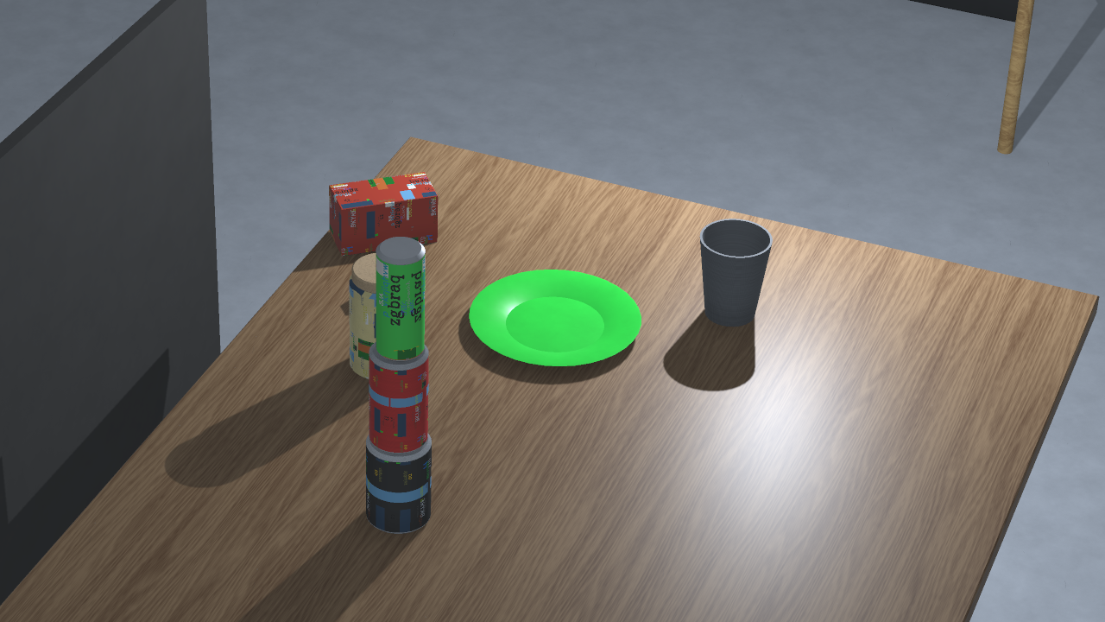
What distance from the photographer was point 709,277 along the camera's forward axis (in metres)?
3.486

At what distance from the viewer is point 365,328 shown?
10.980ft

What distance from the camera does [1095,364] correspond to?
14.974 feet

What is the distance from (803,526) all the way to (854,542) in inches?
2.45

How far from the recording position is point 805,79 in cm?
533.5

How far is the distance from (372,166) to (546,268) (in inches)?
56.87

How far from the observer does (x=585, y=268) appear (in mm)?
3620

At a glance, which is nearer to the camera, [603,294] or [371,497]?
[371,497]

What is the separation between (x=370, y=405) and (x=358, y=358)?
0.313 m

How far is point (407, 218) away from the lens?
3.623 meters

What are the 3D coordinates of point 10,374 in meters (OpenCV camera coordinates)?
(-0.708, 0.083, 3.613)

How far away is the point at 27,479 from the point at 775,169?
179.6 cm

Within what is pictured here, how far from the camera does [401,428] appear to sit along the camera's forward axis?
10.056 ft

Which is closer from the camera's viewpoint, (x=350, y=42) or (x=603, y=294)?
(x=603, y=294)

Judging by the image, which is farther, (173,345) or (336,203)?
(173,345)

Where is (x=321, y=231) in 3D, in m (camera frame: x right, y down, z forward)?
(-0.403, -0.138, 4.821)

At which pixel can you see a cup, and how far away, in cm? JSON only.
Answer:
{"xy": [733, 269], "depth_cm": 345.7}

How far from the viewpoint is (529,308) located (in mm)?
3529
